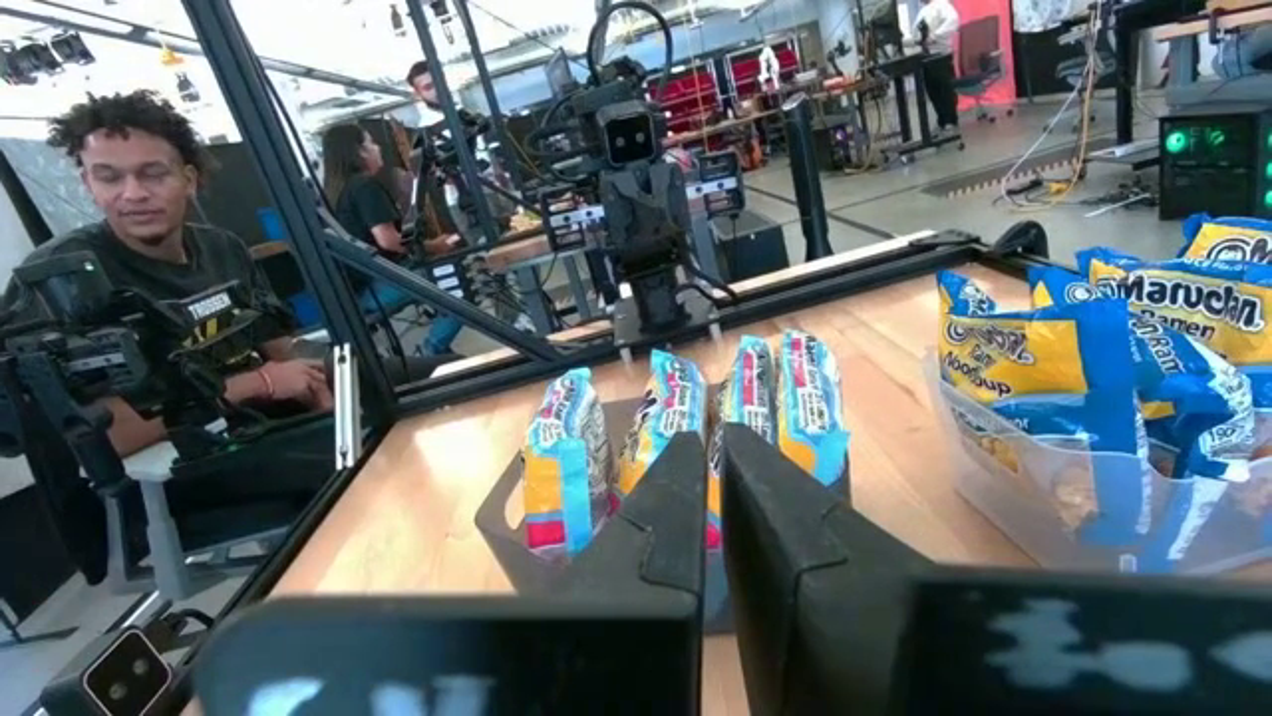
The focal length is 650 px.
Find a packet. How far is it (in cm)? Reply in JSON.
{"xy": [809, 400], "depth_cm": 30.6}
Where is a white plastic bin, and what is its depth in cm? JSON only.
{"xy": [1177, 526], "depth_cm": 26.8}
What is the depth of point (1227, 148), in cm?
308.6
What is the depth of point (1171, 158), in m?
3.31
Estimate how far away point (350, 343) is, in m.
0.74
